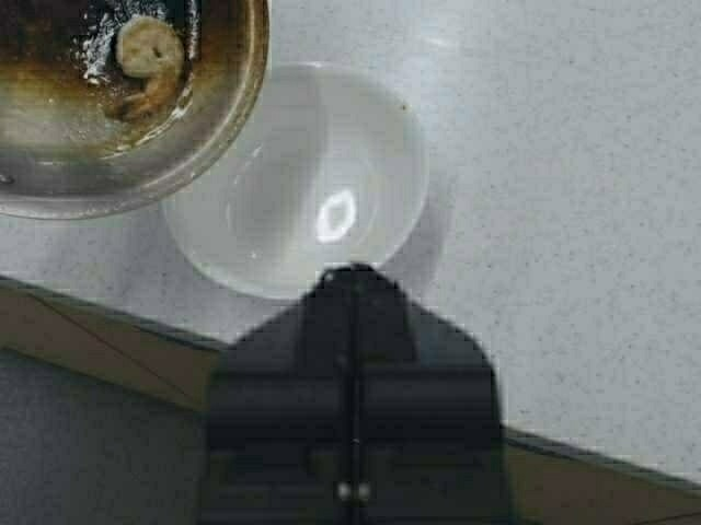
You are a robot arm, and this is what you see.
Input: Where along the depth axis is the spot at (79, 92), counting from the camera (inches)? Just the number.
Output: 13.4
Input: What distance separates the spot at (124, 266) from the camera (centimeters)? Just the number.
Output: 40.3
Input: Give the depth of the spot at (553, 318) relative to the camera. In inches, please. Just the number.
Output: 14.5
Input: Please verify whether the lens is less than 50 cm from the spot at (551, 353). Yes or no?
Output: yes
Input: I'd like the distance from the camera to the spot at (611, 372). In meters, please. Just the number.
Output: 0.357
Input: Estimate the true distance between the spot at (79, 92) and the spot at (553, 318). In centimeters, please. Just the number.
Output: 26.4
